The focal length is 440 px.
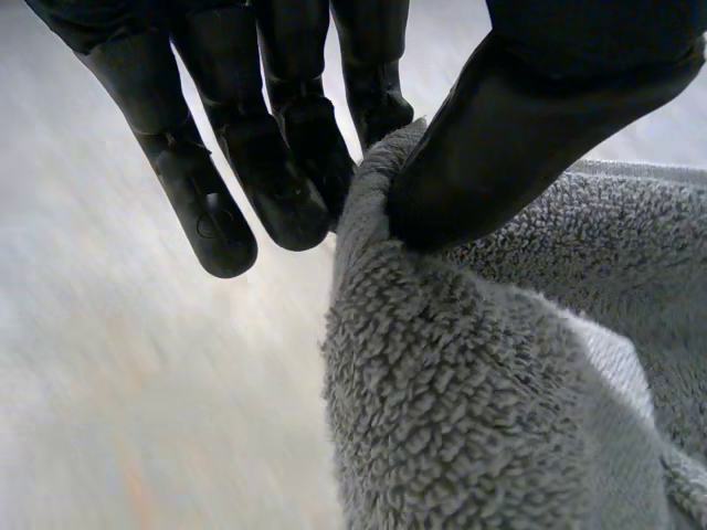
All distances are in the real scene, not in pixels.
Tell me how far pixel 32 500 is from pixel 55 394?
11.1 centimetres

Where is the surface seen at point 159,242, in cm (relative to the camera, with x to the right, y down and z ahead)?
(-25.8, -3.5, 57.3)

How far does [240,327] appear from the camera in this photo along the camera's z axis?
21.17 inches

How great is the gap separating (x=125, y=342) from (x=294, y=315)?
0.211 meters

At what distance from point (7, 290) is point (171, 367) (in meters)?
0.236

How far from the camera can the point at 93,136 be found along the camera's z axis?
2.034ft

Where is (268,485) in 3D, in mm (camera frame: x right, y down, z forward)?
(-92, 233, 464)

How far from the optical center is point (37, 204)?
1.906 ft

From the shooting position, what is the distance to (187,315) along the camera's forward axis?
21.47 inches

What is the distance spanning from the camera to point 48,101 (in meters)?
0.635

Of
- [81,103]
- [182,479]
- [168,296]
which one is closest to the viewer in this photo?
[182,479]

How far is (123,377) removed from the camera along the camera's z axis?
1.694 ft

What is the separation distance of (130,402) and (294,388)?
19.2cm

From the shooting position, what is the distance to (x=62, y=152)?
0.608 m

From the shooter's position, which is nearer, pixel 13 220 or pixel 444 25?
pixel 13 220

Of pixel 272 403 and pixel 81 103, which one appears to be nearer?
pixel 272 403

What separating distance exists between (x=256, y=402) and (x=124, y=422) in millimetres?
154

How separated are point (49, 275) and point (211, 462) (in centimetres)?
32.1

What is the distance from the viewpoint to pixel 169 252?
569 millimetres

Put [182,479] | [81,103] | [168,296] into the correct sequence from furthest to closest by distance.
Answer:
[81,103] → [168,296] → [182,479]

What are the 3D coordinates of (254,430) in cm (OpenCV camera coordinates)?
(-11.4, 18.5, 49.4)

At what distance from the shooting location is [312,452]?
486 millimetres

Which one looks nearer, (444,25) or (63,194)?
(63,194)
